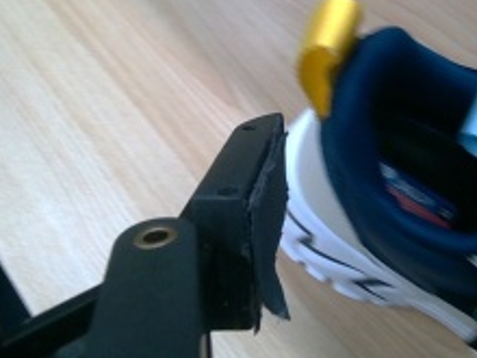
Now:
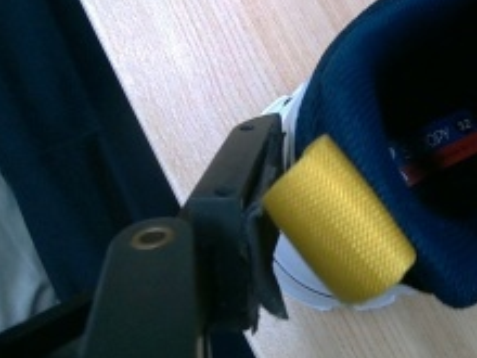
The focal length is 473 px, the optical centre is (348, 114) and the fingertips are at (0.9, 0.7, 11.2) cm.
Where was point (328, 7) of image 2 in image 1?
[177, 148]
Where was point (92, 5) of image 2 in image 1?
out of view
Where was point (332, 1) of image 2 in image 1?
[180, 142]
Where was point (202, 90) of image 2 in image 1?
[70, 238]
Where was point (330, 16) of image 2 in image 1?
[179, 154]
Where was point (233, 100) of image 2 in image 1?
[99, 240]
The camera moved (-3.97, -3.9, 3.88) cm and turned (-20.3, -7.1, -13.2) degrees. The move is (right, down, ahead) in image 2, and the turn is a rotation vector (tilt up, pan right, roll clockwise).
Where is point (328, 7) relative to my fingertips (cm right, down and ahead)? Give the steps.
In image 1: (177, 148)
Lens distortion: small
Without the rotation = (177, 148) rotated by (20.3, 7.1, 13.2) degrees = (250, -55)
Shift in x = 250 − 328 = -78 px
Pixels from centre = 250 − 348 = -98 px
Depth = (focal length × move right − pixels from centre × move ahead) / shift = (473 × (-3.97) − (-98) × 3.88) / (-78) = (-1877.81 − (-380.24)) / (-78) = -1497.57 / (-78) = 19.2 cm
Right of the camera = (x − centre x) × depth / focal length = (328 − 348) × 19.2 / 473 = -0.8 cm
Down from the camera = (y − centre y) × depth / focal length = (7 − 114) × 19.2 / 473 = -4.3 cm
From the fingertips = (right, down, depth) − fingertips = (-0.8, -4.3, 19.2) − (0.9, 0.7, 11.2) = (-1.7, -5.0, 8.0) cm
Is that point where the fingertips would close? no
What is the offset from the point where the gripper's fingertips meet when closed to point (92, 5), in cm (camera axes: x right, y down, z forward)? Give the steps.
In image 1: out of view, so can't triangulate
Depth ≈ 18.9 cm
Right of the camera = (x − centre x) × depth / focal length = (92 − 348) × 18.9 / 473 = -10.2 cm
Down from the camera = (y − centre y) × depth / focal length = (5 − 114) × 18.9 / 473 = -4.4 cm
From the fingertips = (right, down, depth) − fingertips = (-10.2, -4.4, 18.9) − (0.9, 0.7, 11.2) = (-11.1, -5.1, 7.7) cm
Is that point where the fingertips would close? no
